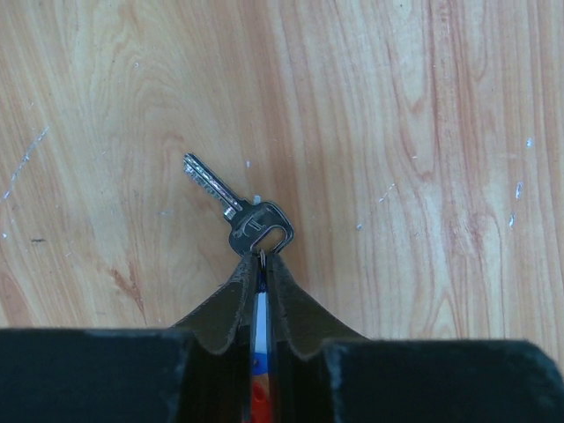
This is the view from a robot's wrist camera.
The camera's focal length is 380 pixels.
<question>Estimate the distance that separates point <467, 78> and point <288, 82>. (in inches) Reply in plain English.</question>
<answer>They're about 2.4 inches apart.</answer>
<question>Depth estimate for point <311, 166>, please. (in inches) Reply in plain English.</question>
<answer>Close to 5.7 inches.</answer>
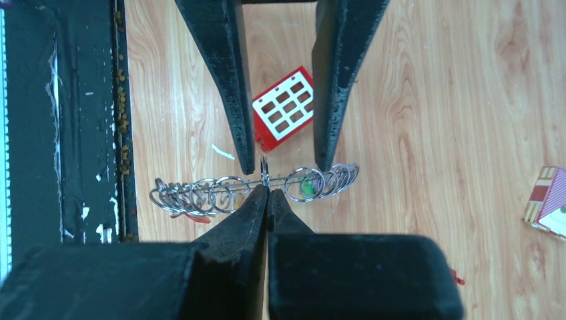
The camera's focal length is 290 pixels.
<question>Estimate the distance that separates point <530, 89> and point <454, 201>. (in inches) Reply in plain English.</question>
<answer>They're about 8.4 inches apart.</answer>
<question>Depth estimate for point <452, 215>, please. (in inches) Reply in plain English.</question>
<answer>Close to 15.9 inches.</answer>
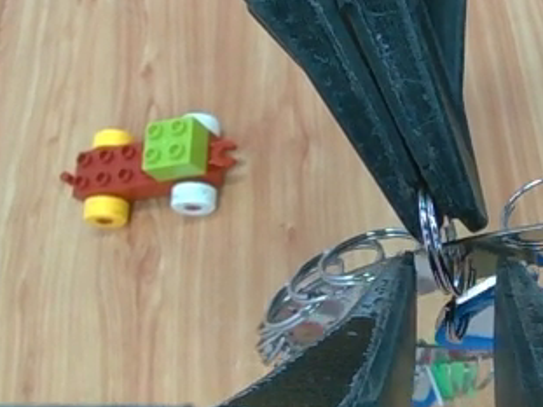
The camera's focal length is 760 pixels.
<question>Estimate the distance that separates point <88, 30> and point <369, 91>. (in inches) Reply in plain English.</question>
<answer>They're about 21.0 inches apart.</answer>
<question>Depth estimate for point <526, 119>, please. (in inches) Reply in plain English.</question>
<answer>Close to 17.2 inches.</answer>
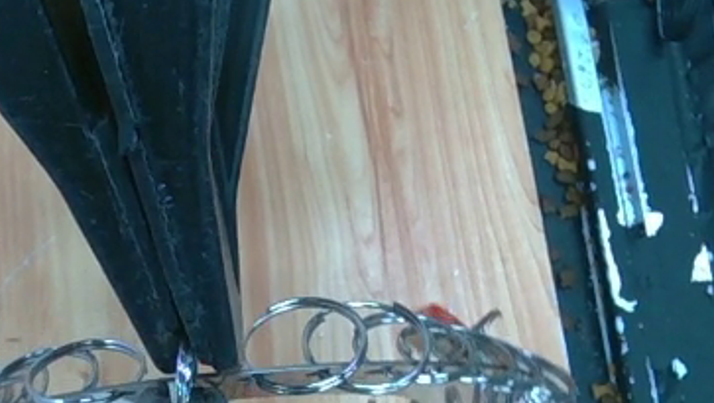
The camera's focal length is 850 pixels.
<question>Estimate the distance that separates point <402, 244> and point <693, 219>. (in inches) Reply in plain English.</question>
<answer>They're about 4.8 inches apart.</answer>
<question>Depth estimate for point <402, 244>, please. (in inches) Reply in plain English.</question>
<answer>Close to 15.3 inches.</answer>
